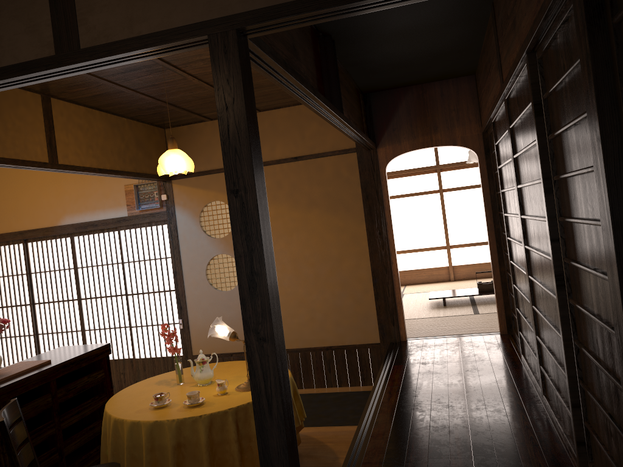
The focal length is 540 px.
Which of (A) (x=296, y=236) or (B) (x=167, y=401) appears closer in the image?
(B) (x=167, y=401)

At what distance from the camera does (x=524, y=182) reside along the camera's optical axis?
3.22 m

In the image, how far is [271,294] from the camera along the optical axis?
1.82 meters

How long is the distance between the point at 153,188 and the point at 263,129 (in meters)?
1.47

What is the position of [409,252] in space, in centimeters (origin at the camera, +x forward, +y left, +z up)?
(969, -177, -61)

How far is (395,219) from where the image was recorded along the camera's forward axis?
1380 centimetres

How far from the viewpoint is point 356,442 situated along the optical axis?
3.21m

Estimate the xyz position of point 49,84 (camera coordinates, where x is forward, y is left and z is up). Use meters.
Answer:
(4.08, 1.98, 1.01)

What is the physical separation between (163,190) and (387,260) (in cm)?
264

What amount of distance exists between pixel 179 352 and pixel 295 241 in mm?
2099

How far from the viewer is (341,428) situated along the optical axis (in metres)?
4.57

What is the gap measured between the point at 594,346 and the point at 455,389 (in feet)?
6.04

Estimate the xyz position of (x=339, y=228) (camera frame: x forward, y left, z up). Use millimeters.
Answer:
(5686, -298, -110)

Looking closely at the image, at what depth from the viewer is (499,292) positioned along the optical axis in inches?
210

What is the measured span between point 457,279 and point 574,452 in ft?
22.9

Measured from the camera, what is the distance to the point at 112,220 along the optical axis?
632 cm

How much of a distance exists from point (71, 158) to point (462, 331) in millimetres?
4134

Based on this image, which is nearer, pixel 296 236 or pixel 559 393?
pixel 559 393

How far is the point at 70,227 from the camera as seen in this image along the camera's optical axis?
6460 mm

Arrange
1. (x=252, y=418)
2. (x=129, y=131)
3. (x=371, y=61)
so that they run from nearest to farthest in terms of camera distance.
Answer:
(x=252, y=418)
(x=371, y=61)
(x=129, y=131)

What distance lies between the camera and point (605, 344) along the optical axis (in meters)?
2.06

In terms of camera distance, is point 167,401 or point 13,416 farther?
point 167,401

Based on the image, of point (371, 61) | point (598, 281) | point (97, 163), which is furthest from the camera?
point (97, 163)
